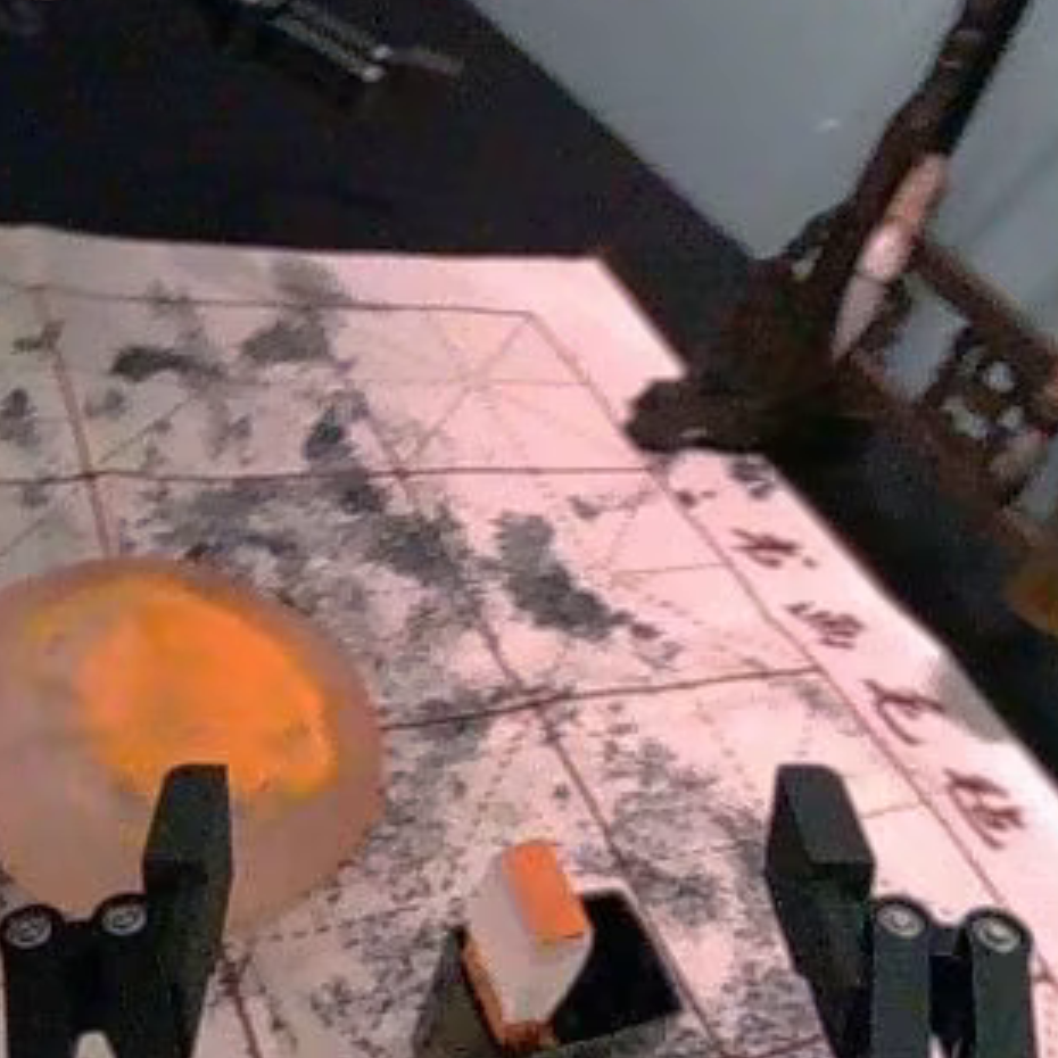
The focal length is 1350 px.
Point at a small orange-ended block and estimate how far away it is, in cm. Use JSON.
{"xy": [527, 943], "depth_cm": 20.8}
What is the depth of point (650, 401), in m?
0.477
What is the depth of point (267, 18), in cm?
40.5
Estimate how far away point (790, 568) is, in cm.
44.4
